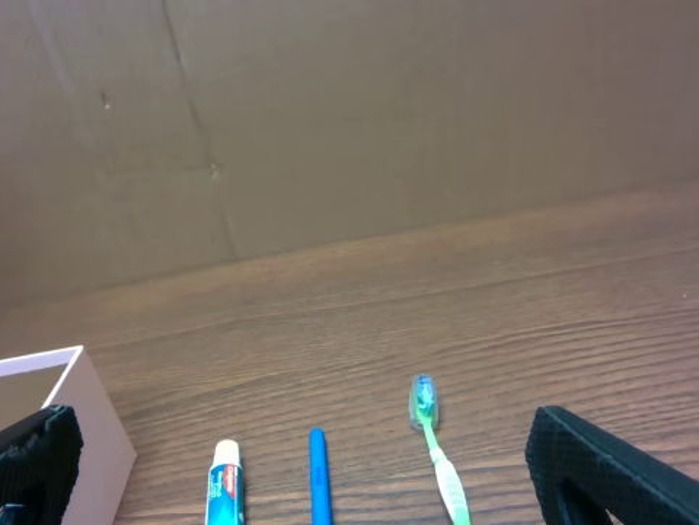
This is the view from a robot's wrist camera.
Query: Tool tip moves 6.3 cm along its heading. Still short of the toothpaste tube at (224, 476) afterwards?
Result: yes
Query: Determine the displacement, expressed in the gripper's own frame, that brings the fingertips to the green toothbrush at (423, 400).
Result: right 3 in; down 6 in; forward 7 in
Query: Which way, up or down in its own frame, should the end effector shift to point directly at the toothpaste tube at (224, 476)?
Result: down
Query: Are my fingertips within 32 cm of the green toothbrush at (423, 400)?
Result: yes
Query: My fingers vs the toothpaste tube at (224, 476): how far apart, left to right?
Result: left 2 in
